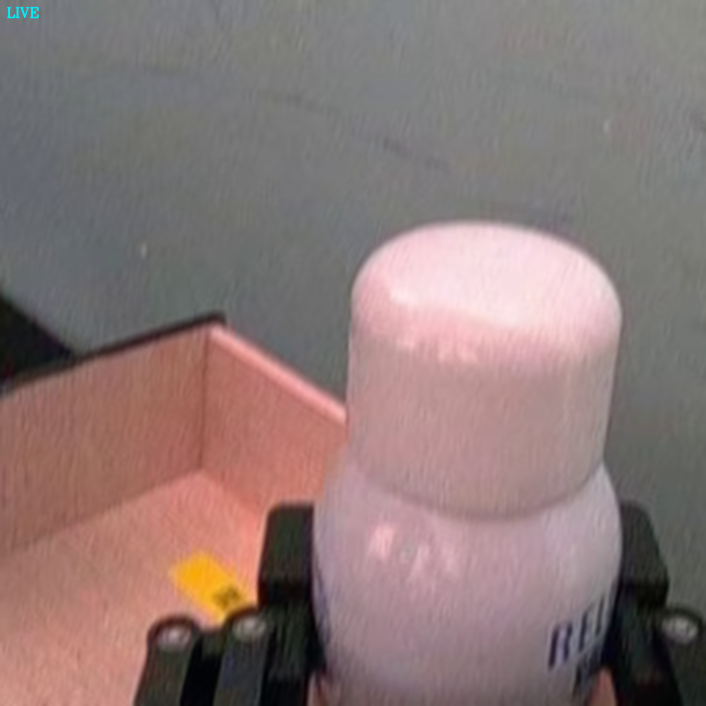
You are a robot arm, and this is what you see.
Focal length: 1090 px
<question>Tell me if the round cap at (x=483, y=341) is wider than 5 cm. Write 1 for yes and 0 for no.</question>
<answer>0</answer>
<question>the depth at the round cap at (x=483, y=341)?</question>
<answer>12.1 cm</answer>
